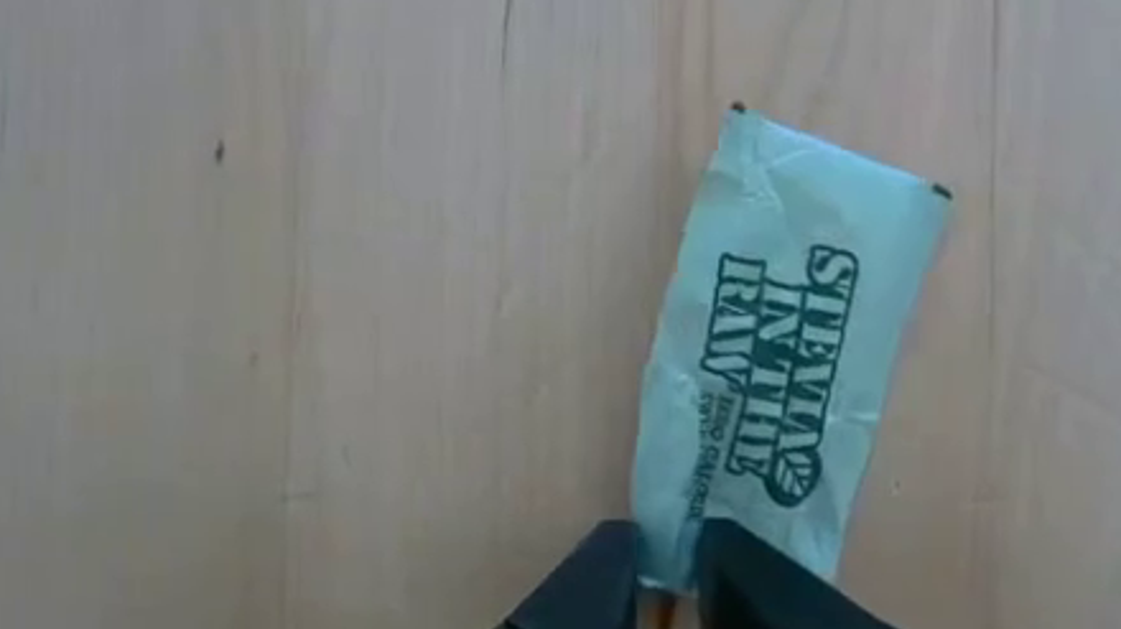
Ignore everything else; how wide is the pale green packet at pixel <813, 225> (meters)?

0.028 meters

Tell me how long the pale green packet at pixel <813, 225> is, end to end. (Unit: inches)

1.7 inches

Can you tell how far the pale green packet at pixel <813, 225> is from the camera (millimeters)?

94 millimeters

